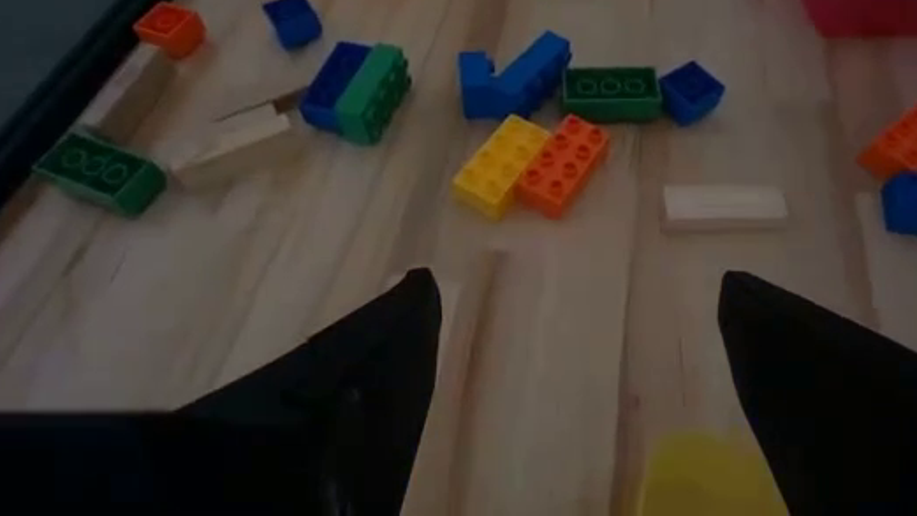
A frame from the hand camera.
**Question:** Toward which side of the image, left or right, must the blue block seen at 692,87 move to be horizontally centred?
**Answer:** left

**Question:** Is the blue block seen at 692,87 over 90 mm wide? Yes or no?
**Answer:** no

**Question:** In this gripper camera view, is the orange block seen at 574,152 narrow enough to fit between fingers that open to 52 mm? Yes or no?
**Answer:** yes

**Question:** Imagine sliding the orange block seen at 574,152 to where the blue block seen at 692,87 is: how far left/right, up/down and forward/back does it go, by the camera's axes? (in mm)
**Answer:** right by 81 mm, then up by 47 mm, then forward by 32 mm

